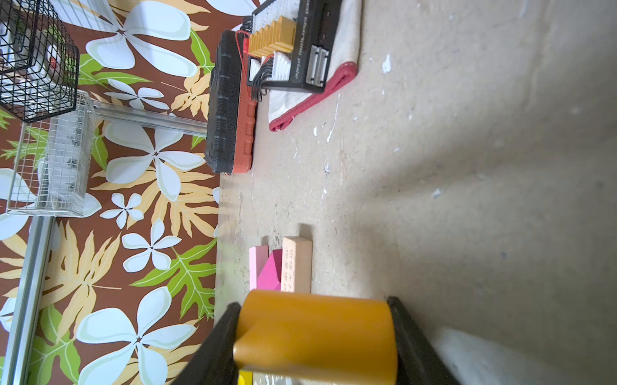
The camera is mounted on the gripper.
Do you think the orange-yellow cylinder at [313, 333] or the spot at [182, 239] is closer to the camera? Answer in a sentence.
Of the spot at [182, 239] and the orange-yellow cylinder at [313, 333], the one nearer the lens is the orange-yellow cylinder at [313, 333].
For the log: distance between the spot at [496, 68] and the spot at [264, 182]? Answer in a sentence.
The segment joining the spot at [496, 68] and the spot at [264, 182] has a length of 24.3 centimetres.
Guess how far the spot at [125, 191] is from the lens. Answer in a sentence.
Looking through the camera, the spot at [125, 191] is about 63.7 centimetres away.
